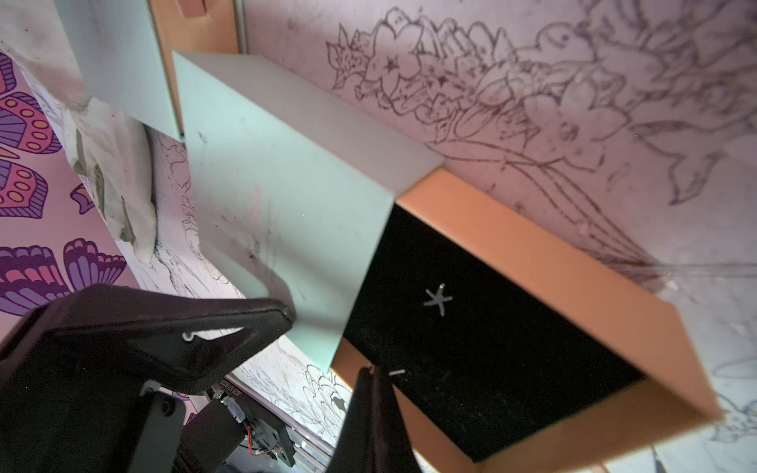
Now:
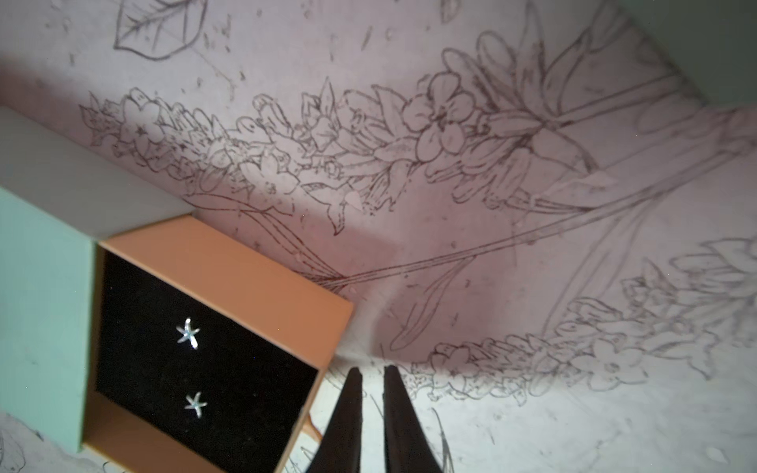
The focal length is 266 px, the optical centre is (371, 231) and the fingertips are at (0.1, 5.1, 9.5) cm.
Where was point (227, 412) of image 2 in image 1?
[460, 381]
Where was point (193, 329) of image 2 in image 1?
[445, 296]
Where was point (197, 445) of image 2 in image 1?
[412, 395]
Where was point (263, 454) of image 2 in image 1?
[492, 433]
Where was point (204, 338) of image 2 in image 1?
[455, 309]
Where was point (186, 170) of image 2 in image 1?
[440, 111]
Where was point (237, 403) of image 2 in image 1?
[476, 379]
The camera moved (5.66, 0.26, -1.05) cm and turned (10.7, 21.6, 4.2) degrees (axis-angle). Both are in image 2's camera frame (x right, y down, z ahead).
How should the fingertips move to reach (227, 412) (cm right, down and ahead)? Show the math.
Match in image 1: (460, 381)
Lens distortion: small
Corrected for the turn = (460, 381) rotated by (-10.7, -21.6, -4.2) degrees = (374, 438)
Parallax in x = 374 - 227 = 147 px
Pixels from centre = 374 - 371 = 3 px
Depth = (focal length · move right - pixels from centre · move ahead) / parallax = (266 · 5.66 - 3 · (-1.05)) / 147 = (1505.56 - (-3.15)) / 147 = 1508.71 / 147 = 10.3 cm
Right of the camera ≈ -5.6 cm
Down from the camera ≈ 6.5 cm
Offset = (right, down, depth) - fingertips = (-5.6, 6.5, 10.3) - (0.1, 5.1, 9.5) = (-5.7, 1.4, 0.8) cm
Would closing now pinch that exact spot? no
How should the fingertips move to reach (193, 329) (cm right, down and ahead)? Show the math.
Match in image 1: (445, 296)
Lens distortion: small
Corrected for the turn = (445, 296) rotated by (-10.7, -21.6, -4.2) degrees = (351, 347)
Parallax in x = 351 - 193 = 158 px
Pixels from centre = 351 - 371 = -20 px
Depth = (focal length · move right - pixels from centre · move ahead) / parallax = (266 · 5.66 - (-20) · (-1.05)) / 158 = (1505.56 - 21) / 158 = 1484.56 / 158 = 9.4 cm
Right of the camera ≈ -6.3 cm
Down from the camera ≈ 3.3 cm
Offset = (right, down, depth) - fingertips = (-6.3, 3.3, 9.4) - (0.1, 5.1, 9.5) = (-6.4, -1.8, -0.1) cm
Would closing now pinch that exact spot? no
